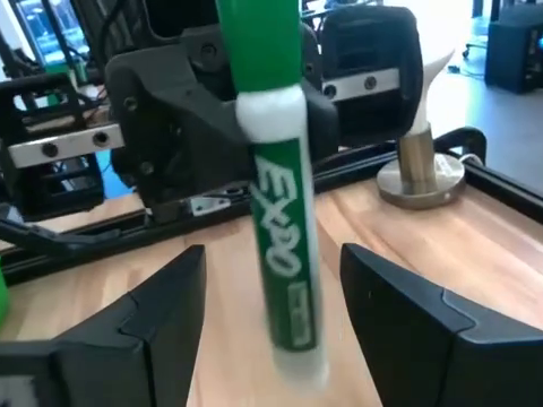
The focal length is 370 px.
**How distant is the point at x=63, y=88 from the point at x=227, y=310?
a) 130 millimeters
b) 32 millimeters
c) 65 millimeters
d) 260 millimeters**
d) 260 millimeters

**the point at x=63, y=88 or the point at x=531, y=43 nearer to camera
a) the point at x=531, y=43
b) the point at x=63, y=88**
b) the point at x=63, y=88

**Please verify whether the lens is less than 30 millimeters from the point at x=454, y=363.
a) No
b) Yes**
a) No

**please estimate depth for the point at x=227, y=310
a) 152 millimeters
b) 230 millimeters
c) 525 millimeters
d) 348 millimeters**
d) 348 millimeters

